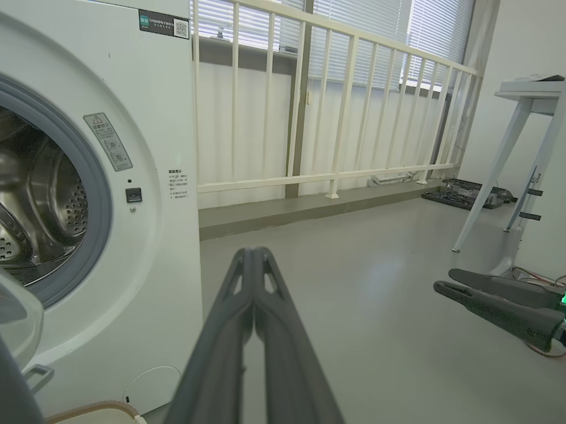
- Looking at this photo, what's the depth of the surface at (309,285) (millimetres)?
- About 1049 millimetres from the camera.
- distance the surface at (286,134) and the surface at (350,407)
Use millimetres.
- That's roughly 1253 millimetres.
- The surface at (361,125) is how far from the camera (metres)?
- Around 1.678 metres.
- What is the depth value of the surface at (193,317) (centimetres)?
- 52.8 centimetres.
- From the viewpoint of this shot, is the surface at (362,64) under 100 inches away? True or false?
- True
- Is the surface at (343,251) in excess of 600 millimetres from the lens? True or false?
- True
